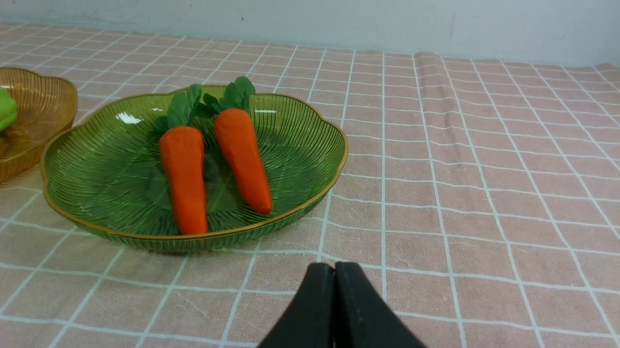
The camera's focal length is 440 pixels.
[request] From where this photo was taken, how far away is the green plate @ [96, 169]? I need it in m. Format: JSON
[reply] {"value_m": 0.391}
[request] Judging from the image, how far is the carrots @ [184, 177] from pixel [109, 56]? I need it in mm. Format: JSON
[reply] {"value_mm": 392}
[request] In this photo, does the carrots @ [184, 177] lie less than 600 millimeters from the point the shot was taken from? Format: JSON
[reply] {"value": true}
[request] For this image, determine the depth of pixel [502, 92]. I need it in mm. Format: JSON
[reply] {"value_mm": 612}
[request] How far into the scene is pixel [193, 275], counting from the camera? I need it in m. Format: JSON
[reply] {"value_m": 0.314}
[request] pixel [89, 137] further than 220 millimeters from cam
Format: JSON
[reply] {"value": true}
